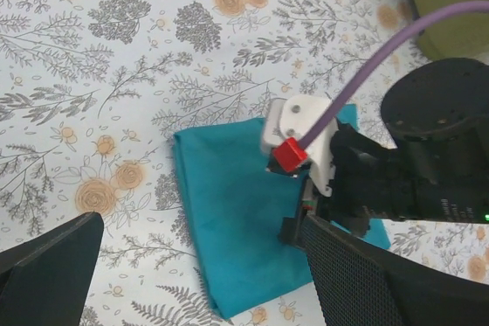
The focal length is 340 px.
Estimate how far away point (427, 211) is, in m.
0.24
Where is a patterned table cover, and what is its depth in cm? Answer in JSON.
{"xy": [68, 72], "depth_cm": 34.7}
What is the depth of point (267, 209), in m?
0.39
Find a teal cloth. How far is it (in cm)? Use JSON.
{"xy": [237, 203], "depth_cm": 37.6}
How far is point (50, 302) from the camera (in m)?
0.10
